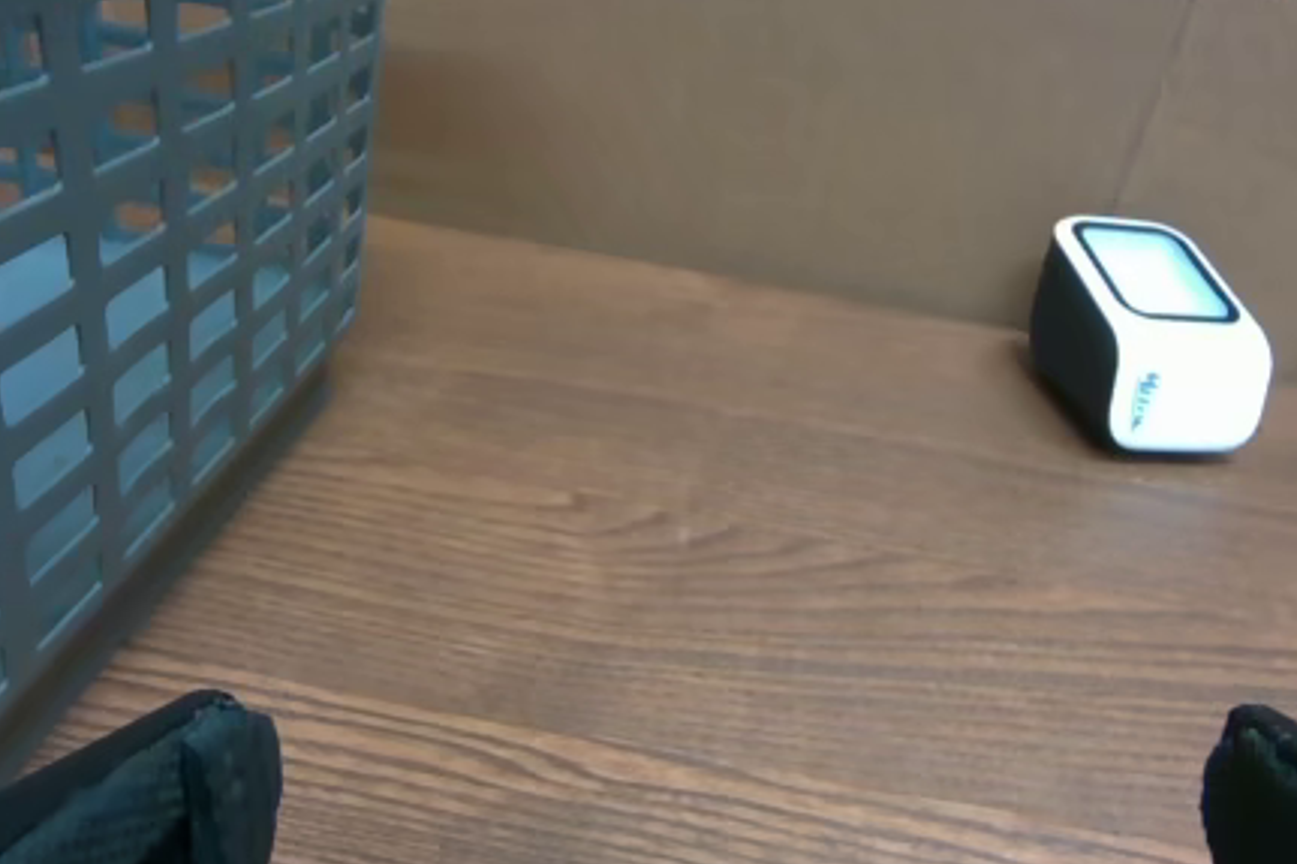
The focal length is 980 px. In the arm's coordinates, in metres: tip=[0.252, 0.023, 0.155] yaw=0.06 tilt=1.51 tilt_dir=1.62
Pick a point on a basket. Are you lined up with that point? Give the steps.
Basket: at (76, 28)
Going straight down, the gripper lands: below the picture
Error right in the picture ≈ -0.141 m
Error up in the picture ≈ 0.148 m
Picture right, in the arm's axes = (cos(yaw), sin(yaw)) = (cos(0.06), sin(0.06)) = (0.998, 0.060)
Picture up, in the arm's axes = (-sin(yaw), cos(yaw)) = (-0.060, 0.998)
Move = error right * picture right + error up * picture up = -0.141 * (0.998, 0.060) + 0.148 * (-0.060, 0.998) = (-0.150, 0.139) m
Goal = tip + move = (0.252, 0.023) + (-0.150, 0.139) = (0.102, 0.162) m
Length of the move = sqrt((-0.150)^2 + 0.139^2) = 0.205 m
Lined up (within 0.02 m)? 0.205 >= 0.02, so no
